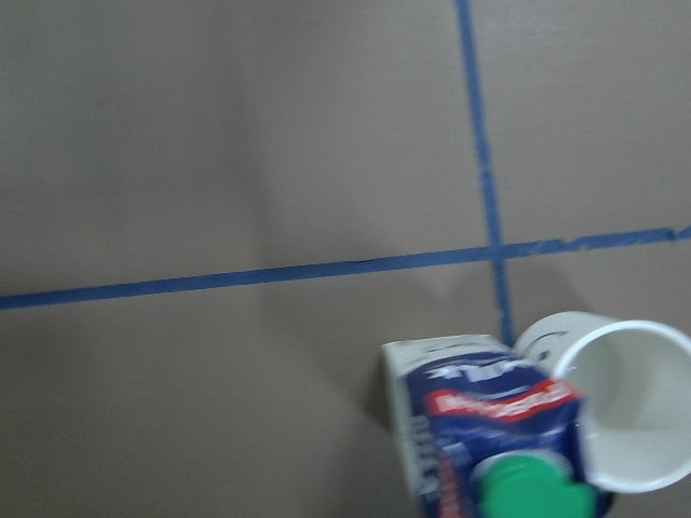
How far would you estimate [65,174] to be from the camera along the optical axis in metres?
0.370

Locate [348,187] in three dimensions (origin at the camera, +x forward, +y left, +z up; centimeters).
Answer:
(36.6, -0.2, 5.5)

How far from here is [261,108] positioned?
367mm

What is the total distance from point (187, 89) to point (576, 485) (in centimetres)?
34.4

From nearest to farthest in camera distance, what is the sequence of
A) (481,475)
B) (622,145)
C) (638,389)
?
(481,475) < (638,389) < (622,145)

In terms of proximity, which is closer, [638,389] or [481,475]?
[481,475]

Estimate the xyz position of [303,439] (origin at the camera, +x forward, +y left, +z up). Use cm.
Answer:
(36.8, 3.1, -13.0)

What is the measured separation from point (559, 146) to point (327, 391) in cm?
24.5

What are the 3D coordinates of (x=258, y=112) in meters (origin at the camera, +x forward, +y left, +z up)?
(0.367, 0.064, 0.109)

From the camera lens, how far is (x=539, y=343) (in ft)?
1.071

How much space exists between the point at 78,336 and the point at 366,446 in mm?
227

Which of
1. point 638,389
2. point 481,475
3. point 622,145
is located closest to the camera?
point 481,475

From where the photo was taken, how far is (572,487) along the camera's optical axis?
196 millimetres

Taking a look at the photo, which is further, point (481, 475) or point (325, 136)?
point (325, 136)

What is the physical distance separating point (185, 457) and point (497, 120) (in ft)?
1.101

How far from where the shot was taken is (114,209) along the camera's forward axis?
369 millimetres

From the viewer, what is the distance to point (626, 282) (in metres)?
0.362

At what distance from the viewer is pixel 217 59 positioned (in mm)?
367

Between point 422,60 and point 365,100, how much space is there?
0.165 ft

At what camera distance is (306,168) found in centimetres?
36.6

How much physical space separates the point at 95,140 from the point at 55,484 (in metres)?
0.257

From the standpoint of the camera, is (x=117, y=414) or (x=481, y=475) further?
(x=117, y=414)

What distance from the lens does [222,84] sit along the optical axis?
0.367 meters
